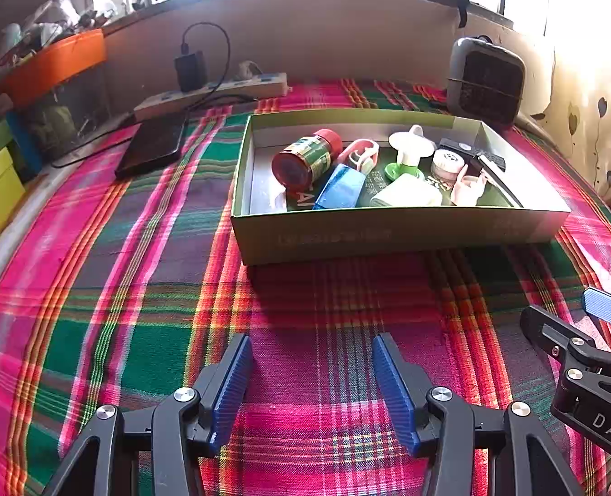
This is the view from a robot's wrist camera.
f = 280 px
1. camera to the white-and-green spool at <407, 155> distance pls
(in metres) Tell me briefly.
Roughly 0.182m from the viewpoint.
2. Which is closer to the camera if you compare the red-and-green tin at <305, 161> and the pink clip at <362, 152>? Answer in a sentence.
I'd say the red-and-green tin.
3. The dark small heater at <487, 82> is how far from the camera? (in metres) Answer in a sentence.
It's roughly 0.275m from the lens.
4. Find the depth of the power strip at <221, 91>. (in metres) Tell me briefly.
Estimated at 0.361m.
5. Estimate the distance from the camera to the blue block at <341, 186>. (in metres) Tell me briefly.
Approximately 0.171m.
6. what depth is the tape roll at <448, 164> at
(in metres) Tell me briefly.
Maybe 0.196m.
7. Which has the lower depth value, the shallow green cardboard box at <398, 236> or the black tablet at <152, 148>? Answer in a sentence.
The closer one is the shallow green cardboard box.
